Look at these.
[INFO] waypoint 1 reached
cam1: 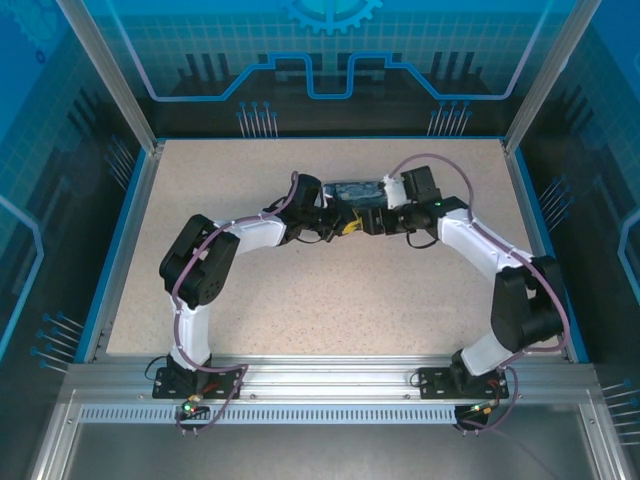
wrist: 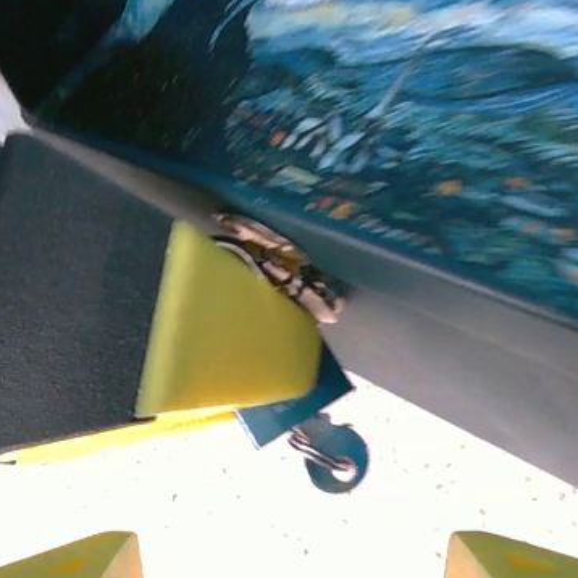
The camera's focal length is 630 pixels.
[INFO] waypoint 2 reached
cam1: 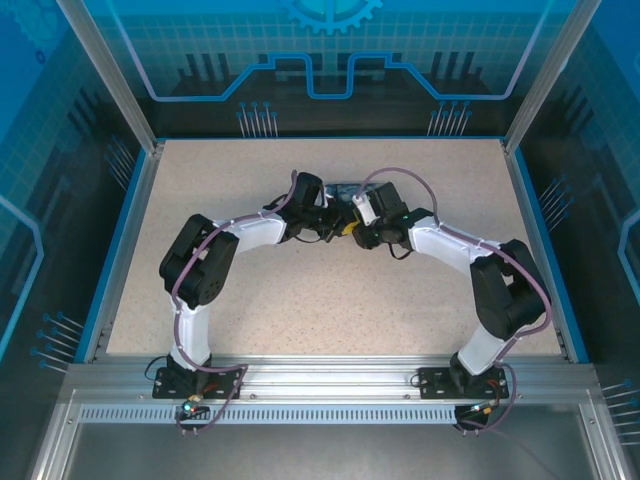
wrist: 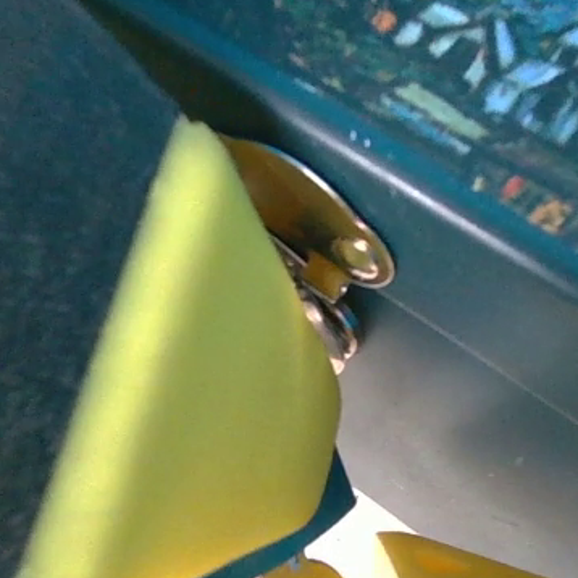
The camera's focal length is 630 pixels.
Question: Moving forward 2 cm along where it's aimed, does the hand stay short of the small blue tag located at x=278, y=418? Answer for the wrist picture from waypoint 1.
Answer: yes

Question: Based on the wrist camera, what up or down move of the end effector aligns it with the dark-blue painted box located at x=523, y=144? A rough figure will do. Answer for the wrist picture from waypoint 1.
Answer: Jog 5 cm up.

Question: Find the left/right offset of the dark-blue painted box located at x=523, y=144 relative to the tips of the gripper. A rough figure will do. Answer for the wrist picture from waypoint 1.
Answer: Looks like 4 cm to the right.

